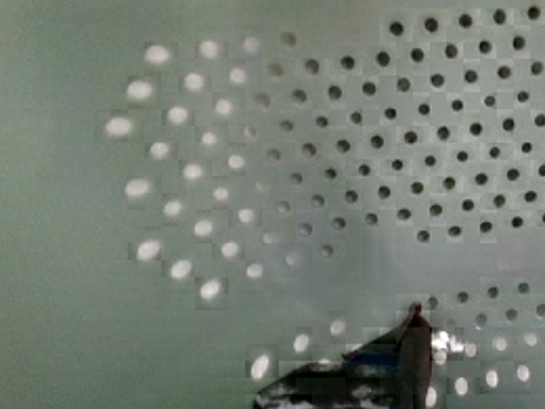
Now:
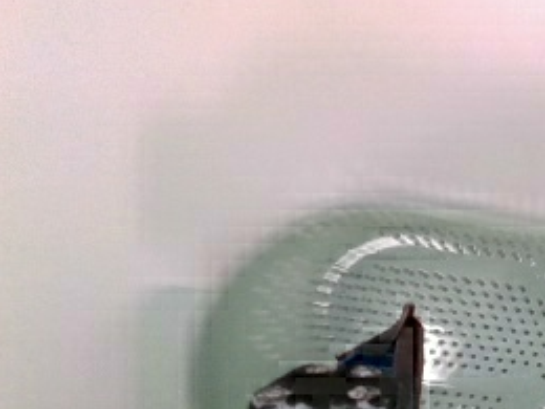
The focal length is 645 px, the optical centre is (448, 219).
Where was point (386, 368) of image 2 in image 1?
on the gripper
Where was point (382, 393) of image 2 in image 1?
on the gripper
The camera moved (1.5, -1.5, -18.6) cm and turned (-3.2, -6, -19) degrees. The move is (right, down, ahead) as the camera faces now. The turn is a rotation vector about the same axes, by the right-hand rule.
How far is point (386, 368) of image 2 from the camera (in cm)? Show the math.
Match in image 1: it moves with the camera, so can't triangulate
Estimated depth ≈ 12.7 cm
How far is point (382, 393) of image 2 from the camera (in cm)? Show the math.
Match in image 1: it moves with the camera, so can't triangulate
Estimated depth ≈ 11.4 cm
